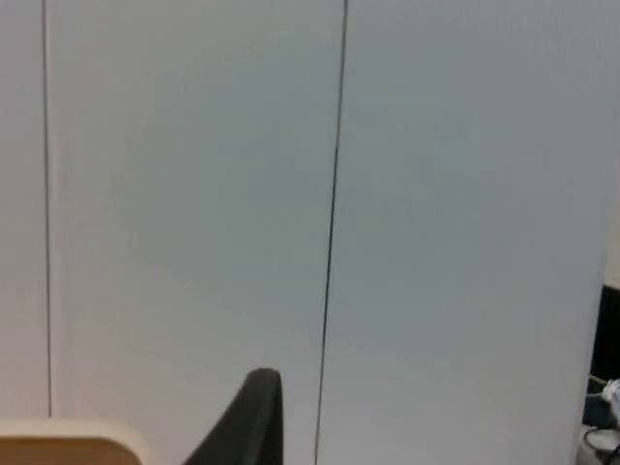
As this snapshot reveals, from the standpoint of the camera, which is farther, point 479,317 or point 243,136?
point 479,317

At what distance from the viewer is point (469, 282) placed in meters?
0.751

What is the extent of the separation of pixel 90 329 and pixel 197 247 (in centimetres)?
15.9

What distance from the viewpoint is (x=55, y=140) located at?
2.134ft

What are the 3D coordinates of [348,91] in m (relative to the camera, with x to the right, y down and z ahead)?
(0.045, -0.181, 0.677)

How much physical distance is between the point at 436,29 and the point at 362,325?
1.187 feet

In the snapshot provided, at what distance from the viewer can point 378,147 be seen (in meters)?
0.696

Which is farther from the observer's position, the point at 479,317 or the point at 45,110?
the point at 479,317

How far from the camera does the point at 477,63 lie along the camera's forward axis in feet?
2.263

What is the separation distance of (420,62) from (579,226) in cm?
29.1

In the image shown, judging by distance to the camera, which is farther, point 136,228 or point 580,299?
point 580,299

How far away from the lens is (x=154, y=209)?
2.229ft

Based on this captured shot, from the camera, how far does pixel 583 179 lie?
0.736 meters

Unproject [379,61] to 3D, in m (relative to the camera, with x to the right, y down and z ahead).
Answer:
(0.080, -0.214, 0.675)

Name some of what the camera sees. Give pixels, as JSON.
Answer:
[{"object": "box", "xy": [68, 439]}]

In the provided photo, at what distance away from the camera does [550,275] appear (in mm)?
764

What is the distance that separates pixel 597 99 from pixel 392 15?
10.58 inches

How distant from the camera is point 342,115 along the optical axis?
0.684m
